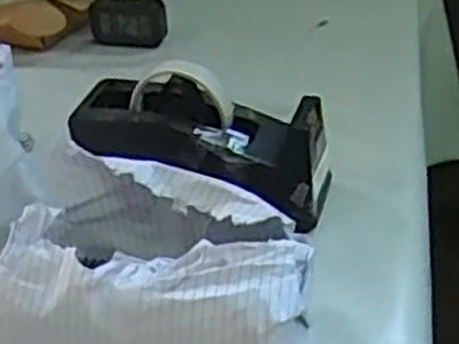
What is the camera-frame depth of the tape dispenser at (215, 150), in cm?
65.5
